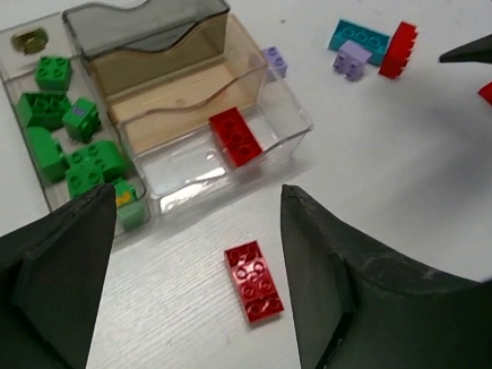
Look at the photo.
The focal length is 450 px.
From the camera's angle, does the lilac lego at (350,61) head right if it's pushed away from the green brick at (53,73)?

yes

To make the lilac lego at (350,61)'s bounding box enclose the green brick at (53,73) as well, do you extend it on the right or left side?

left

